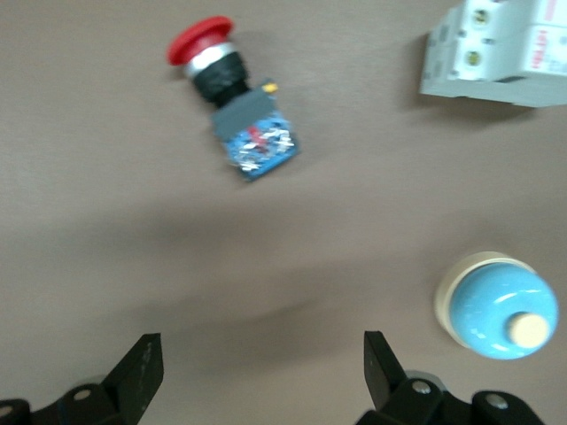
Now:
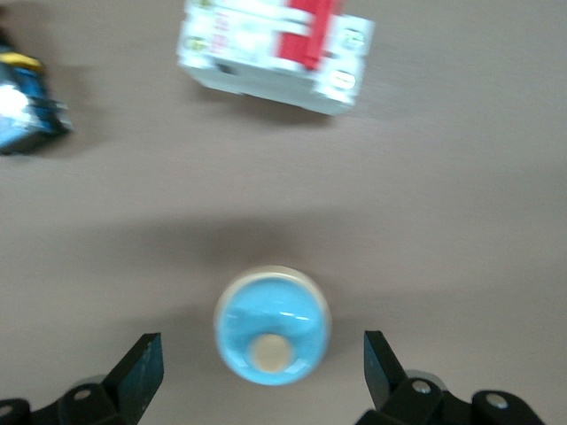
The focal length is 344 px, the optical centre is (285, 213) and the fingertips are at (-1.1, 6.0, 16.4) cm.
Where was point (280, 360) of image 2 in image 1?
[540, 334]
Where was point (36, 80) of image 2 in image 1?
[276, 104]
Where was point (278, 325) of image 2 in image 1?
[529, 304]
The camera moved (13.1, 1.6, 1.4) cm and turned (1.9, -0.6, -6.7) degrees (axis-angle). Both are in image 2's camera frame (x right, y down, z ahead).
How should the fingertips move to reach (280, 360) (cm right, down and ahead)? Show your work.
Same point in image 1: (540, 334)
Lens distortion: small
Without the rotation = (540, 334) rotated by (-1.9, 0.6, 6.7) degrees = (532, 378)
Parallax in x = 532 - 280 = 252 px
Pixels from centre = 532 - 285 = 247 px
Depth = (focal length * move right - pixels from centre * move ahead) / parallax = (344 * 13.1 - 247 * 1.4) / 252 = (4506.4 - 345.8) / 252 = 4160.6 / 252 = 16.5 cm
Right of the camera = (x - centre x) * depth / focal length = (280 - 285) * 16.5 / 344 = -0.2 cm
Down from the camera = (y - centre y) * depth / focal length = (360 - 213) * 16.5 / 344 = 7.1 cm
Offset = (right, down, depth) - fingertips = (-0.2, 7.1, 16.5) - (-1.1, 6.0, 16.4) = (0.9, 1.1, 0.1) cm
Between the fingers? maybe
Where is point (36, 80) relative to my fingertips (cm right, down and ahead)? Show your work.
Same point in image 1: (276, 104)
Lens distortion: small
Without the rotation = (276, 104) rotated by (-1.9, 0.6, 6.7) degrees = (292, 116)
Parallax in x = 292 - 36 = 256 px
Pixels from centre = 292 - 285 = 7 px
Depth = (focal length * move right - pixels from centre * move ahead) / parallax = (344 * 13.1 - 7 * 1.4) / 256 = (4506.4 - 9.8) / 256 = 4496.6 / 256 = 17.6 cm
Right of the camera: about -12.9 cm
Down from the camera: about -6.9 cm
Offset = (right, down, depth) - fingertips = (-12.9, -6.9, 17.6) - (-1.1, 6.0, 16.4) = (-11.8, -12.9, 1.2) cm
Between the fingers? no
